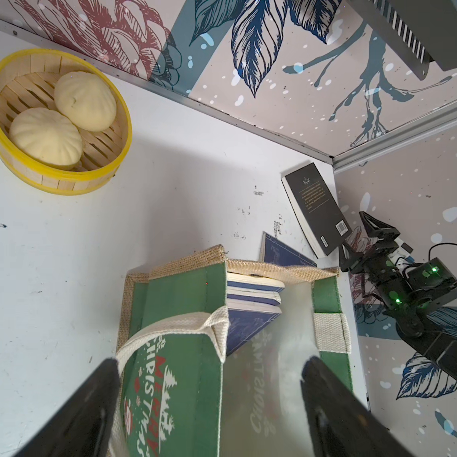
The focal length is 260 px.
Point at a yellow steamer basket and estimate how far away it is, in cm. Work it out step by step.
Pixel: (21, 81)
Endpoints: (20, 178), (88, 63)
Span in the image = √((88 - 20)² + (178 - 63)²) = 134 px
Real span ≈ 16.9 cm
Distance from the camera = focal length × real span / span in the image = 260 × 16.9 / 134 = 32.8 cm
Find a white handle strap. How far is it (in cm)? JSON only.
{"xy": [194, 322], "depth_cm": 20.2}
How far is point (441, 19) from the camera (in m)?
0.240
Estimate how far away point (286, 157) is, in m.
0.683
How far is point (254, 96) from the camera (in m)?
0.579
